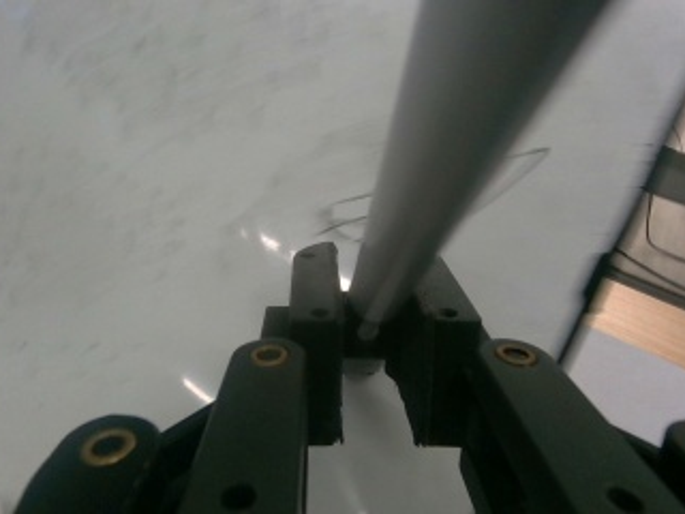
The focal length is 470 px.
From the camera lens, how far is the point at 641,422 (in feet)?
0.779

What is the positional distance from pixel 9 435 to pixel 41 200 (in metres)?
0.086

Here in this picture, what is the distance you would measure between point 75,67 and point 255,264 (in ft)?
0.445

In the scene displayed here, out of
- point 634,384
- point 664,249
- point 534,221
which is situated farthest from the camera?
point 664,249

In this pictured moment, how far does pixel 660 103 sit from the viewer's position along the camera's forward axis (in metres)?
0.124

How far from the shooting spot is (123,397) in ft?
0.450

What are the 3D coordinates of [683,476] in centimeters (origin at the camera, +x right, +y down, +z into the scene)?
(4.0, 2.6, 5.6)

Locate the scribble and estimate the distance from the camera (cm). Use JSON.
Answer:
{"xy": [352, 215], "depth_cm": 13.7}

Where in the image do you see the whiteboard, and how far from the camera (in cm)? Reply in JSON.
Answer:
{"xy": [135, 193], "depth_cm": 16.3}

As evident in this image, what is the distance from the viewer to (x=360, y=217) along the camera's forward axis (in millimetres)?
136

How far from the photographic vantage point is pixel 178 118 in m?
0.169

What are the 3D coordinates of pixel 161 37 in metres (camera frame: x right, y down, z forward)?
(-0.074, -0.090, 0.187)

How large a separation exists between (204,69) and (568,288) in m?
0.145

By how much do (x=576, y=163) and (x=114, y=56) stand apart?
0.595ft

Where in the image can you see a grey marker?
[448, 150]

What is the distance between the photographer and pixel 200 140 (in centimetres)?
16.3

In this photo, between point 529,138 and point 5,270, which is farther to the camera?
point 5,270

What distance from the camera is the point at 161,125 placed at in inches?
6.69

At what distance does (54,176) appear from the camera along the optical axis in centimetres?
17.7

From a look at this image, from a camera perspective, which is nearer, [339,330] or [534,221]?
[339,330]
